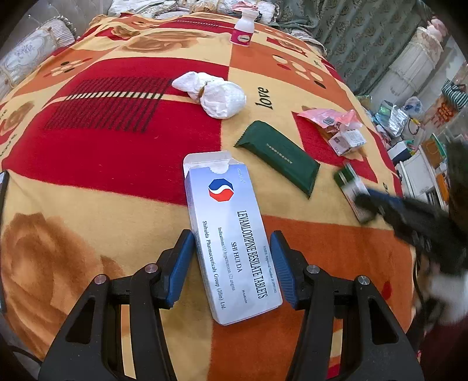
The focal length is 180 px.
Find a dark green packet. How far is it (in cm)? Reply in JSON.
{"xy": [280, 155], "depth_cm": 17.0}
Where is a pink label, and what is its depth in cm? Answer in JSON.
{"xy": [241, 38], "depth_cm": 31.6}
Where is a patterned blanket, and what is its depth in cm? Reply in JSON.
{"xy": [116, 152], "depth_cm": 13.5}
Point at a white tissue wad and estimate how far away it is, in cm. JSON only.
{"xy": [218, 93], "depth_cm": 16.5}
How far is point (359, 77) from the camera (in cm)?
149.3
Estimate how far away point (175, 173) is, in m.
0.142
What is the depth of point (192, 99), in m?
0.190
